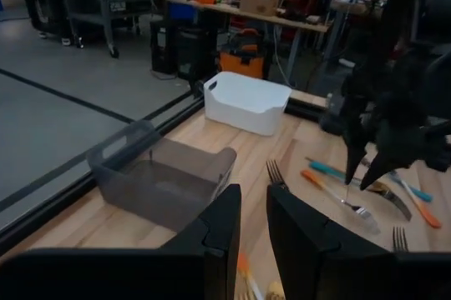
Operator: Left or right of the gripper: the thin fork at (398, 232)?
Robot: Right
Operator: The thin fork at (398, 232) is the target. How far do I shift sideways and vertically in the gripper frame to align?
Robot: 0.26 m right / 0.22 m down
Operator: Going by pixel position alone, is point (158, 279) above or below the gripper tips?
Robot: Below
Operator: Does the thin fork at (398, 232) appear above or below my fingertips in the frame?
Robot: Below
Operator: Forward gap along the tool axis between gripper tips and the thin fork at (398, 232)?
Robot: 0.27 m
